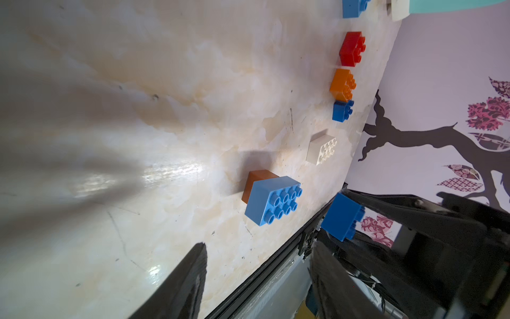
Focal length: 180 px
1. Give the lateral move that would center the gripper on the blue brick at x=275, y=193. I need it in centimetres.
It's 1.6 cm right.
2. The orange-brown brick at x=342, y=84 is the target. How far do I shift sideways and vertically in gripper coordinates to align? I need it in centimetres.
It's 12.6 cm right and 5.4 cm up in the gripper's frame.
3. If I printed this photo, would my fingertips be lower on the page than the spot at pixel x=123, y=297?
No.
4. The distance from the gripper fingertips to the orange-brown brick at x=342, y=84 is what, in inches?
It's 9.9 in.
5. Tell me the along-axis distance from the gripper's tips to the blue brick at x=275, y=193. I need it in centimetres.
Around 5.8 cm to go.
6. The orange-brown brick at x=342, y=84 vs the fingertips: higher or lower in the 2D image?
The orange-brown brick at x=342, y=84 is higher in the 2D image.
